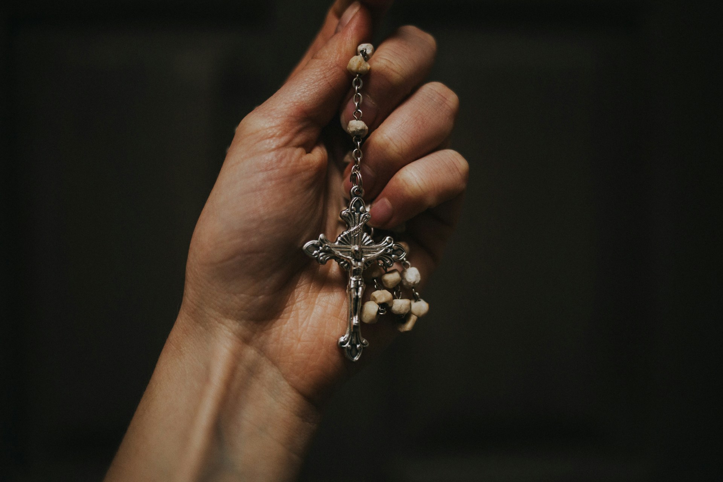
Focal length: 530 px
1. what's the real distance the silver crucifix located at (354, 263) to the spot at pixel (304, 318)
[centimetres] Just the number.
2.4
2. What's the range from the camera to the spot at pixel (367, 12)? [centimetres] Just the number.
15.2
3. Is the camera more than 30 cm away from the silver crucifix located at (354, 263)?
No
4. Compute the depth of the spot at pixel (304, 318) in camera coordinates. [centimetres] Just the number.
15.9
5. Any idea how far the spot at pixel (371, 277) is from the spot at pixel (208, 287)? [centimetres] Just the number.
4.7
